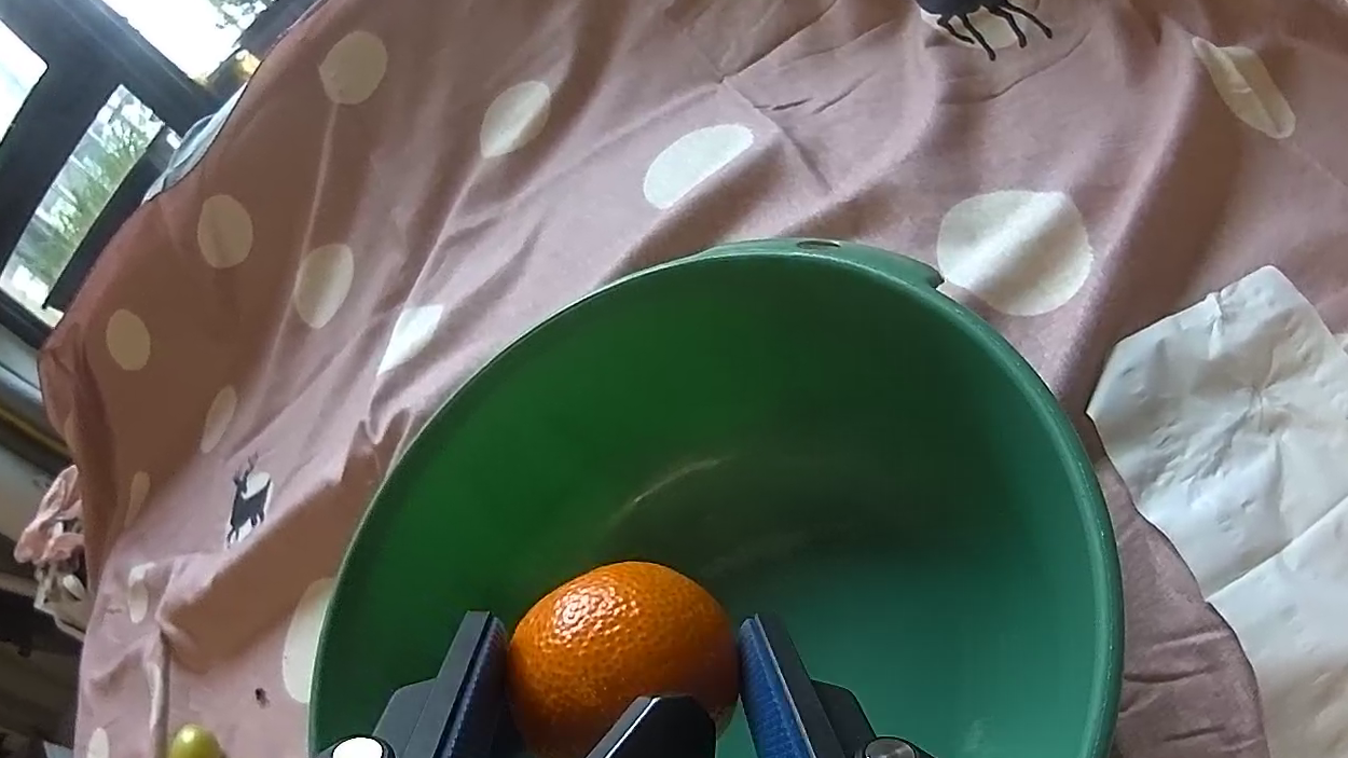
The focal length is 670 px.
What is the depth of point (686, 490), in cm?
23.0
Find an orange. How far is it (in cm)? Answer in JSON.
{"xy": [628, 636], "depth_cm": 10.8}
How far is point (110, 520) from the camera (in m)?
0.64
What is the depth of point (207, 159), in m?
0.50
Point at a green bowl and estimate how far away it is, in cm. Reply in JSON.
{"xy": [1087, 500], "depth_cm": 9.4}
